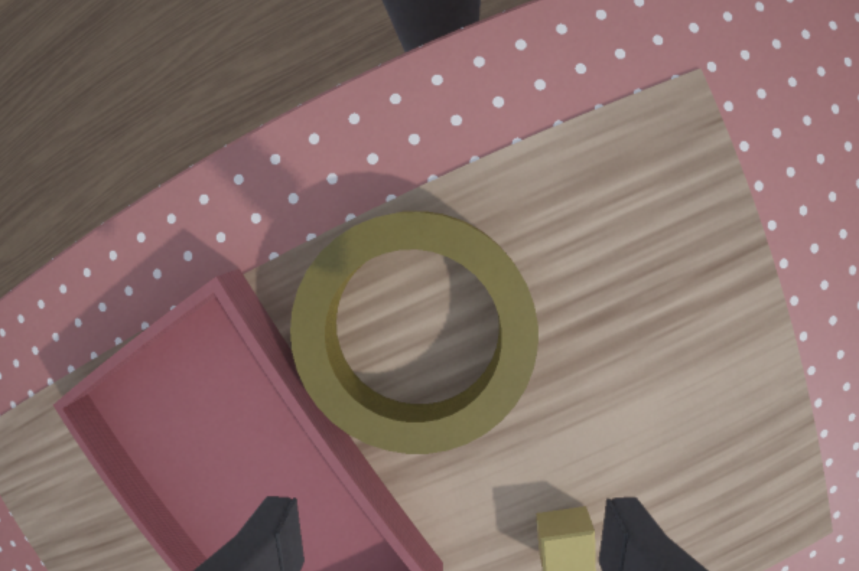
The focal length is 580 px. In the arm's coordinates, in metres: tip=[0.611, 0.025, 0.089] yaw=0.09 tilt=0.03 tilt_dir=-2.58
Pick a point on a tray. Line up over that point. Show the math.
Tray: pixel (238, 447)
Where the gripper would land: (458, 389)
Error right in the picture ≈ -0.112 m
Error up in the picture ≈ -0.033 m
Picture right, in the arm's axes = (cos(yaw), sin(yaw)) = (cos(0.09), sin(0.09)) = (0.996, 0.090)
Picture up, in the arm's axes = (-sin(yaw), cos(yaw)) = (-0.090, 0.996)
Move = error right · picture right + error up · picture up = -0.112 · (0.996, 0.090) + (-0.033) · (-0.090, 0.996) = (-0.109, -0.043) m
Goal = tip + move = (0.611, 0.025) + (-0.109, -0.043) = (0.502, -0.018) m
Distance to move = √((-0.109)² + (-0.043)²) = 0.117 m
Lined up before moving (within 0.02 m)? 0.117 ≥ 0.02, so no
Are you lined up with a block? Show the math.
Block: pixel (566, 542)
Where the gripper would land: (458, 389)
Error right in the picture ≈ 0.053 m
Error up in the picture ≈ -0.070 m
Picture right, in the arm's axes = (cos(yaw), sin(yaw)) = (cos(0.09), sin(0.09)) = (0.996, 0.090)
Picture up, in the arm's axes = (-sin(yaw), cos(yaw)) = (-0.090, 0.996)
Move = error right · picture right + error up · picture up = 0.053 · (0.996, 0.090) + (-0.070) · (-0.090, 0.996) = (0.059, -0.065) m
Goal = tip + move = (0.611, 0.025) + (0.059, -0.065) = (0.670, -0.040) m
Distance to move = √(0.059² + (-0.065)²) = 0.088 m
Lined up (within 0.02 m)? 0.088 ≥ 0.02, so no
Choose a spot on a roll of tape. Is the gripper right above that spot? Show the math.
Roll of tape: pixel (380, 410)
Where the gripper would land: (458, 389)
Error right in the picture ≈ -0.034 m
Error up in the picture ≈ -0.004 m
Picture right, in the arm's axes = (cos(yaw), sin(yaw)) = (cos(0.09), sin(0.09)) = (0.996, 0.090)
Picture up, in the arm's axes = (-sin(yaw), cos(yaw)) = (-0.090, 0.996)
Move = error right · picture right + error up · picture up = -0.034 · (0.996, 0.090) + (-0.004) · (-0.090, 0.996) = (-0.034, -0.007) m
Goal = tip + move = (0.611, 0.025) + (-0.034, -0.007) = (0.577, 0.018) m
Distance to move = √((-0.034)² + (-0.007)²) = 0.035 m
Lined up (within 0.02 m)? 0.035 ≥ 0.02, so no
